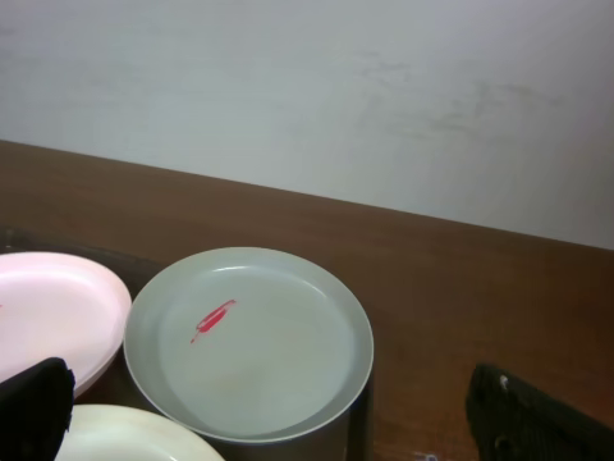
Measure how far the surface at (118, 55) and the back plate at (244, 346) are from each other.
roughly 18.7 inches
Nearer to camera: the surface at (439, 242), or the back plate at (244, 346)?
the back plate at (244, 346)
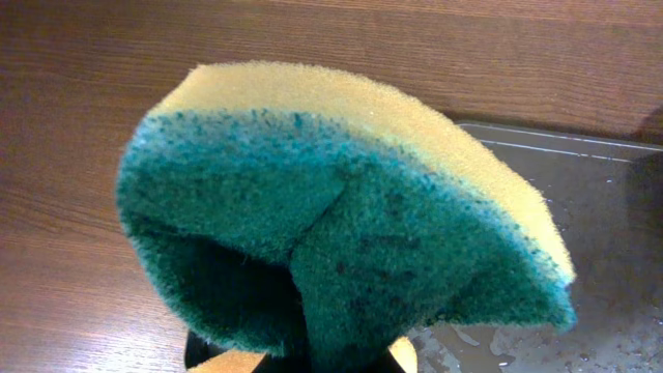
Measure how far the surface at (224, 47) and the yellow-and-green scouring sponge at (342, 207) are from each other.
roughly 14.4 inches
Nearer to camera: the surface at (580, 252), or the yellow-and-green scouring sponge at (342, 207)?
the yellow-and-green scouring sponge at (342, 207)
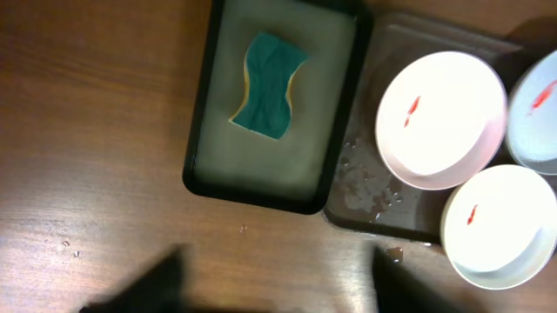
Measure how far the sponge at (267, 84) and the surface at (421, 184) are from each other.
roughly 10.2 inches
